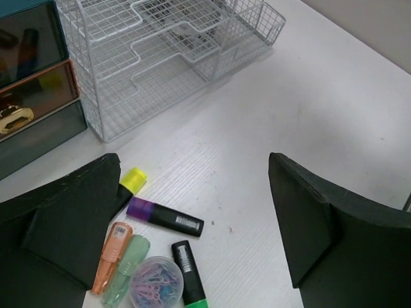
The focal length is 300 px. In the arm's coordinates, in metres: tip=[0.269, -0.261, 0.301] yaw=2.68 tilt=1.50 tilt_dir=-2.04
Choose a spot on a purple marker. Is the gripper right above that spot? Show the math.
Purple marker: at (164, 216)
Going straight down, the gripper lands at: (165, 258)
Error right in the picture ≈ -0.004 m
Error up in the picture ≈ 0.059 m
Picture right, in the arm's axes = (cos(yaw), sin(yaw)) = (cos(2.68), sin(2.68)) = (-0.895, 0.445)
Picture up, in the arm's axes = (-sin(yaw), cos(yaw)) = (-0.445, -0.895)
Move = error right · picture right + error up · picture up = -0.004 · (-0.895, 0.445) + 0.059 · (-0.445, -0.895) = (-0.023, -0.055) m
Goal = tip + move = (0.269, -0.261) + (-0.023, -0.055) = (0.246, -0.316) m
Length of the move = √((-0.023)² + (-0.055)²) = 0.060 m
Lined up (within 0.02 m)? 0.060 ≥ 0.02, so no
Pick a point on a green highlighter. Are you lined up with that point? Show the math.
Green highlighter: at (188, 273)
Going straight down, the gripper lands at: (165, 258)
Error right in the picture ≈ 0.031 m
Error up in the picture ≈ -0.009 m
Picture right, in the arm's axes = (cos(yaw), sin(yaw)) = (cos(2.68), sin(2.68)) = (-0.895, 0.445)
Picture up, in the arm's axes = (-sin(yaw), cos(yaw)) = (-0.445, -0.895)
Move = error right · picture right + error up · picture up = 0.031 · (-0.895, 0.445) + (-0.009) · (-0.445, -0.895) = (-0.024, 0.022) m
Goal = tip + move = (0.269, -0.261) + (-0.024, 0.022) = (0.245, -0.239) m
Length of the move = √((-0.024)² + 0.022²) = 0.033 m
Lined up (within 0.02 m)? 0.033 ≥ 0.02, so no
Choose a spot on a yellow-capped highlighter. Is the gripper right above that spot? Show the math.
Yellow-capped highlighter: at (133, 181)
Going straight down, the gripper lands at: (165, 258)
Error right in the picture ≈ -0.050 m
Error up in the picture ≈ 0.105 m
Picture right, in the arm's axes = (cos(yaw), sin(yaw)) = (cos(2.68), sin(2.68)) = (-0.895, 0.445)
Picture up, in the arm's axes = (-sin(yaw), cos(yaw)) = (-0.445, -0.895)
Move = error right · picture right + error up · picture up = -0.050 · (-0.895, 0.445) + 0.105 · (-0.445, -0.895) = (-0.002, -0.116) m
Goal = tip + move = (0.269, -0.261) + (-0.002, -0.116) = (0.267, -0.377) m
Length of the move = √((-0.002)² + (-0.116)²) = 0.116 m
Lined up (within 0.02 m)? 0.116 ≥ 0.02, so no
